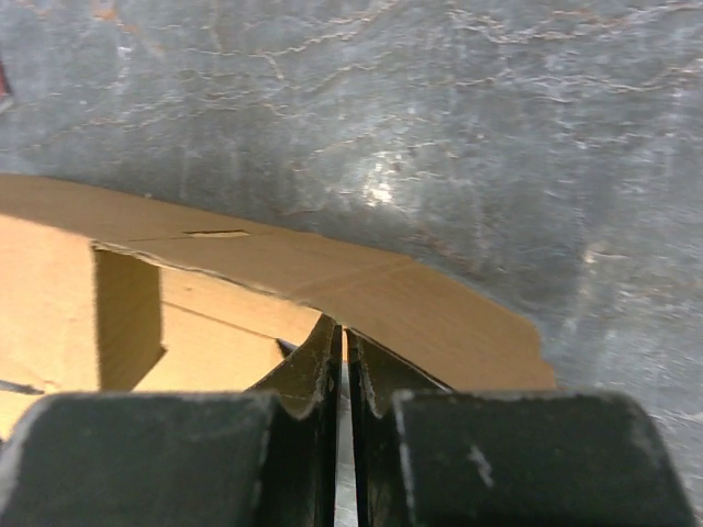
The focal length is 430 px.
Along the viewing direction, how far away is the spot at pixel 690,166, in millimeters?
Approx. 123 mm.
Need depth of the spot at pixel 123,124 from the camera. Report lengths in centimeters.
Approx. 21.1 cm.
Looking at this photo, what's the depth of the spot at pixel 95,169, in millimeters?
Approx. 225 mm.
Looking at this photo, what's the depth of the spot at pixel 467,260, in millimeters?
Approx. 153 mm.
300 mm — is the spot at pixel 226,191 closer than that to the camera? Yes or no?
Yes.
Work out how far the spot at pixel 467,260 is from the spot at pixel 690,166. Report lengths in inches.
Approx. 2.7 in.
